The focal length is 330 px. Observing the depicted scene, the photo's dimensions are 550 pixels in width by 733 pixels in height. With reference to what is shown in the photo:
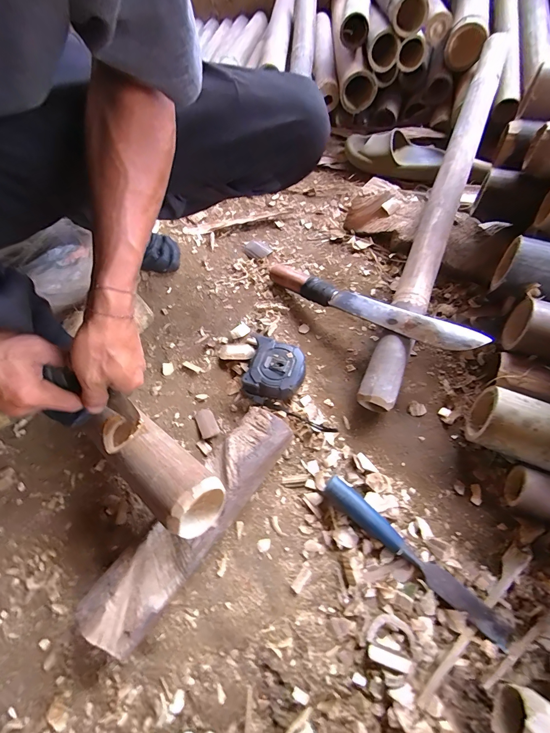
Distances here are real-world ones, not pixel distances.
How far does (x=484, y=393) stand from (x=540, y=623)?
9.44 inches

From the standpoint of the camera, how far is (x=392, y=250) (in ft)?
1.980

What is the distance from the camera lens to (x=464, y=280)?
0.562 meters

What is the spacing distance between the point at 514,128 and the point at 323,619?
66.6 cm

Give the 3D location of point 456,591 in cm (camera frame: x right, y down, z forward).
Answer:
(19.0, 23.6, 34.1)

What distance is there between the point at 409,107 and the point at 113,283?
2.969ft

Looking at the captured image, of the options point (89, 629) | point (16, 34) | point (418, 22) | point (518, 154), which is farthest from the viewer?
point (418, 22)

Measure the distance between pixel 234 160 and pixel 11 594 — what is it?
55.6 cm

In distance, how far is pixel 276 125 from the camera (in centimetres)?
37.9

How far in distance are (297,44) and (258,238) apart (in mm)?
578

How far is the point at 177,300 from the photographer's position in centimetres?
59.6

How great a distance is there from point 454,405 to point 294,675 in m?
0.360

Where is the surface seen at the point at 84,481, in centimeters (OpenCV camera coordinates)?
(-24.8, 15.0, 42.4)

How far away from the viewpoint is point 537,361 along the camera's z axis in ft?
1.308

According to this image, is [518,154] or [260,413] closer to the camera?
[260,413]

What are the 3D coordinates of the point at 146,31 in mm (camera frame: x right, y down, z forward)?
(-90, -235, 228)

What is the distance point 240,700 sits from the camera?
31.0 centimetres

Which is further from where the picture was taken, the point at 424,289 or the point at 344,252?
the point at 344,252

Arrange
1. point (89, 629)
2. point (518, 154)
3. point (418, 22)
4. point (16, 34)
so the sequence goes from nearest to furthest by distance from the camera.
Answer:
1. point (16, 34)
2. point (89, 629)
3. point (518, 154)
4. point (418, 22)

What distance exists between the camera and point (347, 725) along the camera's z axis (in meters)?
0.300

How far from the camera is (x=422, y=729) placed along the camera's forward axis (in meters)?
0.292

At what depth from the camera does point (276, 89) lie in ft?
1.219

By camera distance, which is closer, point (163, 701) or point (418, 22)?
point (163, 701)
